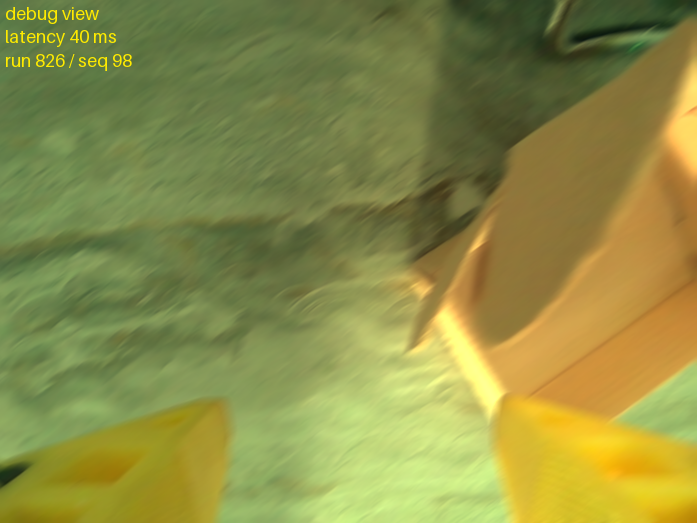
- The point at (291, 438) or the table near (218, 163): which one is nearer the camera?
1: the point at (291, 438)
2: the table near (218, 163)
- 2
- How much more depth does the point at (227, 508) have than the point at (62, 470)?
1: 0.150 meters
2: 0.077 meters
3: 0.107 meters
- 1
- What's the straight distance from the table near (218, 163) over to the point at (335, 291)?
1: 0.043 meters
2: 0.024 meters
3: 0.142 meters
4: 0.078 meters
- 4
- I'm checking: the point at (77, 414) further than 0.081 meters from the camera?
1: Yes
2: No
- 1
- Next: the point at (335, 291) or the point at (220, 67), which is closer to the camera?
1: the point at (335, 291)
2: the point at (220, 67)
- 2
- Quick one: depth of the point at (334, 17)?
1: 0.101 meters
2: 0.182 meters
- 2
